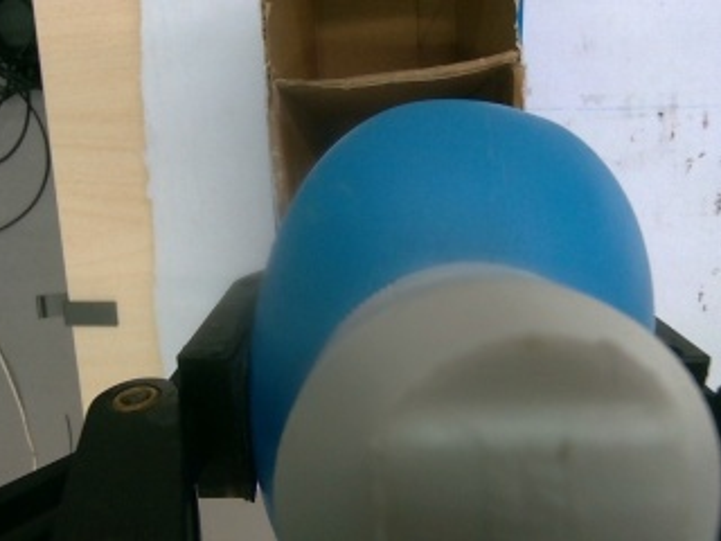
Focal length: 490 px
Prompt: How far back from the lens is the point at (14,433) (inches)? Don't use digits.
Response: forty-four inches

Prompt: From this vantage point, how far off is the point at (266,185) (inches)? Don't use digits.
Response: fourteen inches

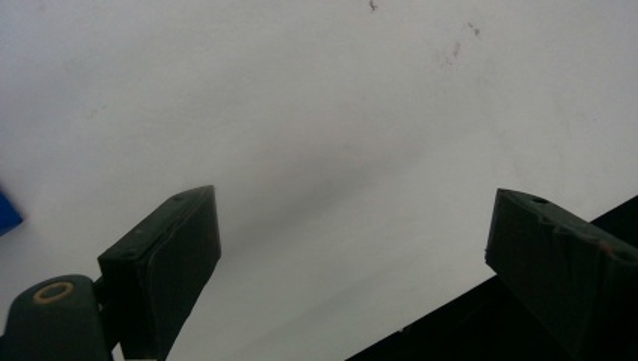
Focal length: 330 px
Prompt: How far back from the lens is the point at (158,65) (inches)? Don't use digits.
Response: six inches

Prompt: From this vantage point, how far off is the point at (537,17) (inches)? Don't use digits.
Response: six inches

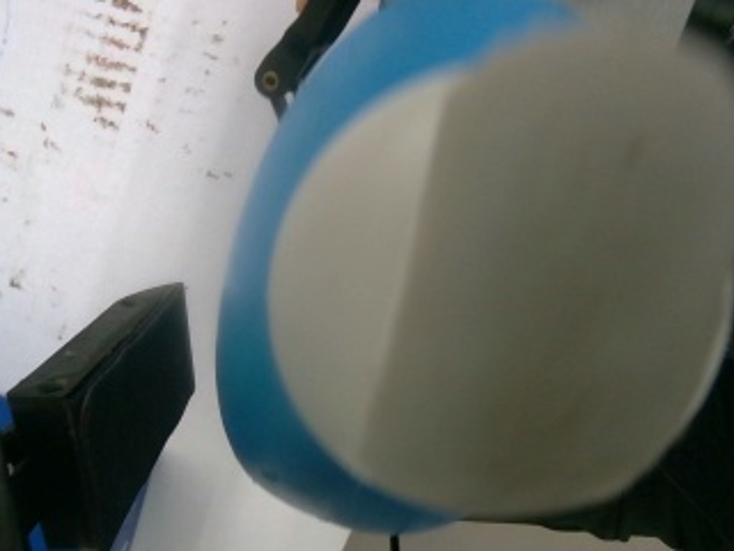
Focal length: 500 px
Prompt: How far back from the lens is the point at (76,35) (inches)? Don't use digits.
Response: eleven inches

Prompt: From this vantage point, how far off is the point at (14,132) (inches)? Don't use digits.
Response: eleven inches

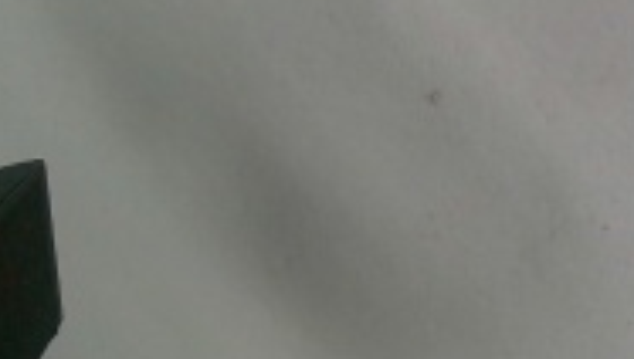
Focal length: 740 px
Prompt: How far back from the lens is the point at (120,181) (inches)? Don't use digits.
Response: six inches

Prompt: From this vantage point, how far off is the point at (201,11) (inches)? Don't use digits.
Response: five inches

